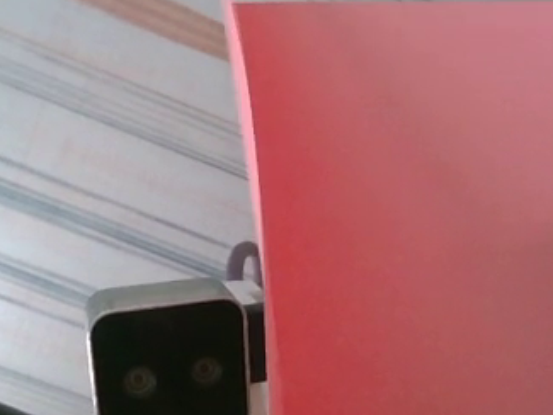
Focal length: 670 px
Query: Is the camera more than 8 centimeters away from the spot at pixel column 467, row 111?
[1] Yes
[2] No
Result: [1]
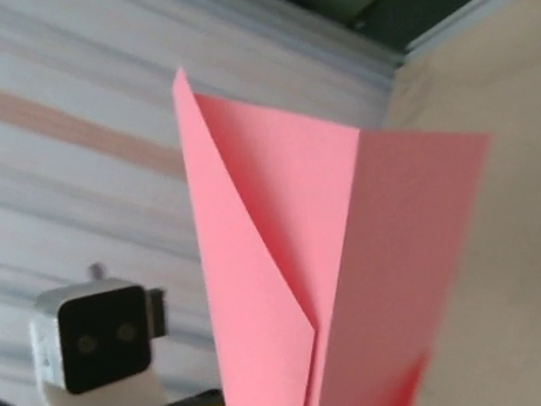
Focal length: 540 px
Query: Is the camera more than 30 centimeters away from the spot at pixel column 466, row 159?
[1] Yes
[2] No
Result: [2]
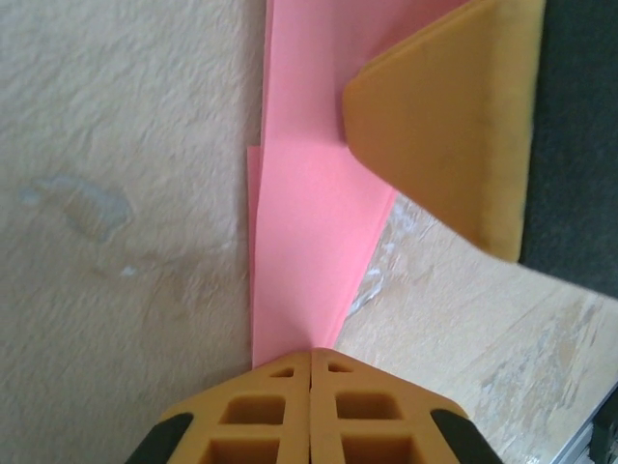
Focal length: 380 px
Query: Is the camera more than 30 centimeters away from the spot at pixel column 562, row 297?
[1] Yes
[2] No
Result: [2]
